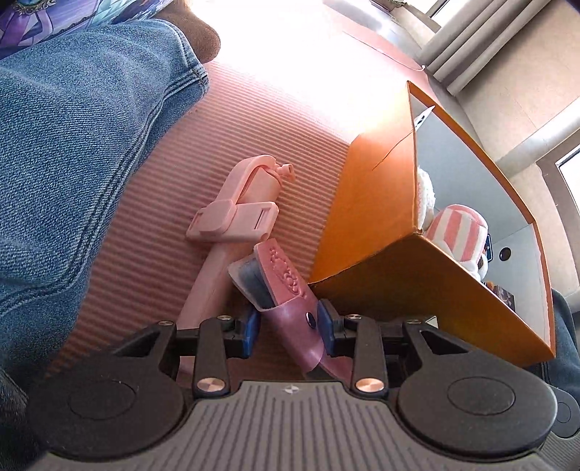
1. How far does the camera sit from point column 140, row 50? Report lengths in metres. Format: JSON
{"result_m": 0.142}
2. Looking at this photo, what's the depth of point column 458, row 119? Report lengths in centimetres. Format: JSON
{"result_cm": 70.4}
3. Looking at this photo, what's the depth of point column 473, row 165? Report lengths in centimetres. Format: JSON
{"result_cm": 27.4}
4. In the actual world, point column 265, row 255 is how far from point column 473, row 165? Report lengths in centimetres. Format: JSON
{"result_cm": 29.3}
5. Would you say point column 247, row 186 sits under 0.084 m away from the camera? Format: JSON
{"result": false}
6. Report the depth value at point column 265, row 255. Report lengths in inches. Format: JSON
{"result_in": 5.5}
